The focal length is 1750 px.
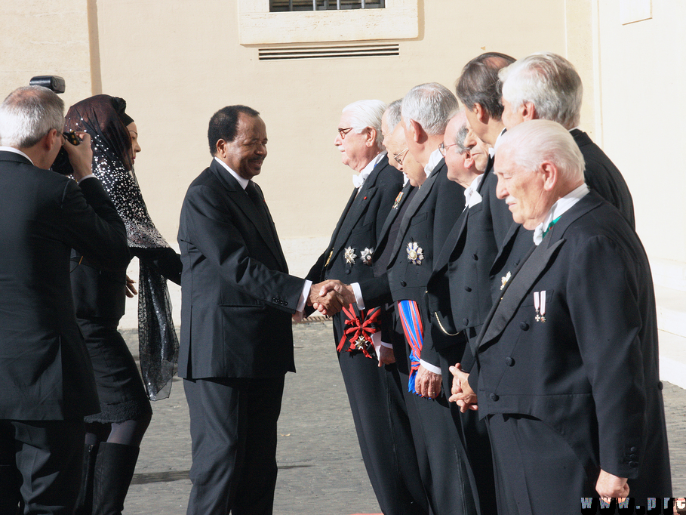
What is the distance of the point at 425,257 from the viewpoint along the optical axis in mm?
7128

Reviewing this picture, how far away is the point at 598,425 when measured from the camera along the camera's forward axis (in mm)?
4437

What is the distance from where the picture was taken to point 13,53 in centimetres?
2057

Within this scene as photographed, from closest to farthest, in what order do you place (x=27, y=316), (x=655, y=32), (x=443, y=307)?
(x=27, y=316), (x=443, y=307), (x=655, y=32)

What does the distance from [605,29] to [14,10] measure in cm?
716

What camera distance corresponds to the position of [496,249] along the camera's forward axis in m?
6.01

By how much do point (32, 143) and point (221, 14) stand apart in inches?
618

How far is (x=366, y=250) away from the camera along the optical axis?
8031 millimetres

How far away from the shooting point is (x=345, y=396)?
13.7 meters

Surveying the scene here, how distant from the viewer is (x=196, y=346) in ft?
24.5

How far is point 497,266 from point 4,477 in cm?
178

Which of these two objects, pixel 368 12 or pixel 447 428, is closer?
pixel 447 428

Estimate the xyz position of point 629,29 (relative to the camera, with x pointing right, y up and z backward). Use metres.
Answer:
(3.32, 2.64, -20.29)

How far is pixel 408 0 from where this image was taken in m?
21.6

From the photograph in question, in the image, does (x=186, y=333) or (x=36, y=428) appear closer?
(x=36, y=428)

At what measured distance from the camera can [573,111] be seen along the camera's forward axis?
5.35 meters

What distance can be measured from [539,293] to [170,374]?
403 cm

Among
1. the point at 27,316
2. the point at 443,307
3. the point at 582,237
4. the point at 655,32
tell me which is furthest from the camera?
the point at 655,32

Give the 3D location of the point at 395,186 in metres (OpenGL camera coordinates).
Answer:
(0.24, 0.33, -8.14)

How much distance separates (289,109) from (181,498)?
1303 centimetres

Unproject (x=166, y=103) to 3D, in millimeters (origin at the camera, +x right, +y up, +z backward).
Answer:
(-2152, 1880, -21363)

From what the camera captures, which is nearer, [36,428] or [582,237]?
[582,237]

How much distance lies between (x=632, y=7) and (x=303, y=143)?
445cm
